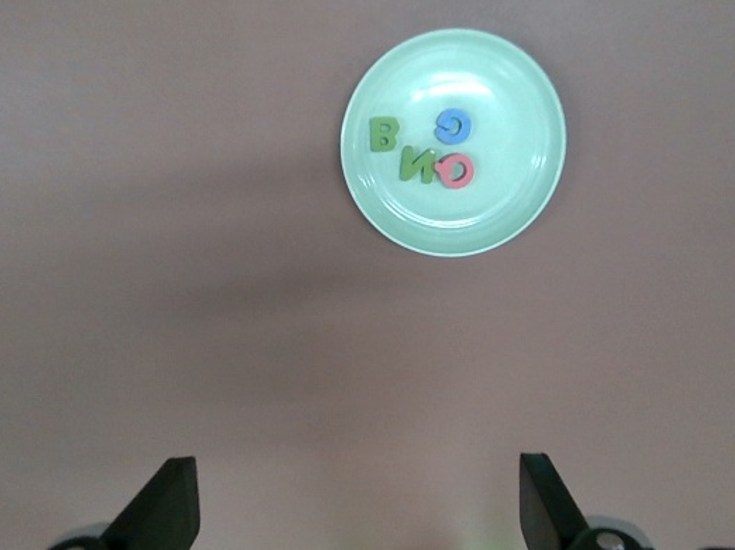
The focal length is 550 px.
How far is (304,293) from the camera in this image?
556 millimetres

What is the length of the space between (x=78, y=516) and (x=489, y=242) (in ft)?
1.92

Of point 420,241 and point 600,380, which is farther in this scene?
point 600,380

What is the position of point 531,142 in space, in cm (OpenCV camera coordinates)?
(15.0, -12.1, 48.7)

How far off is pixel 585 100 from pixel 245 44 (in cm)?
30.7

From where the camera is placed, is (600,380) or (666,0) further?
(600,380)

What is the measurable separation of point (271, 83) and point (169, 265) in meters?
0.21

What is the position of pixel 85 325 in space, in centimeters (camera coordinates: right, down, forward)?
(-29.5, 5.3, 58.3)

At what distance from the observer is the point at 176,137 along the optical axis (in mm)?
513

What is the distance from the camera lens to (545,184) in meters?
0.48

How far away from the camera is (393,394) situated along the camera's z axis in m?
0.59

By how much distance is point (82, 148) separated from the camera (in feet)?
1.71

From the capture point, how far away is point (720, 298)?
526 mm

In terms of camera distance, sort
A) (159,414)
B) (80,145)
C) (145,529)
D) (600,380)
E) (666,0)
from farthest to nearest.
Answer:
(159,414)
(600,380)
(80,145)
(666,0)
(145,529)

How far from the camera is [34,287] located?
1.876 feet

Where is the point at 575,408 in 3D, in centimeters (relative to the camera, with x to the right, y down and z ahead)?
(22.4, 14.4, 57.7)

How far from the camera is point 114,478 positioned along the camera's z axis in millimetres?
647

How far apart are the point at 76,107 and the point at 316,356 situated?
0.33m

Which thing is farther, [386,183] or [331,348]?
[331,348]

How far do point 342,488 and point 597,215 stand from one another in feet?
1.34

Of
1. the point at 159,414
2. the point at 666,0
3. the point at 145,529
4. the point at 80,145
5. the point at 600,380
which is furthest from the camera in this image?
the point at 159,414

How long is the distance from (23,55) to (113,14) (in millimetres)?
93

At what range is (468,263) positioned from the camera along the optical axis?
1.754 feet
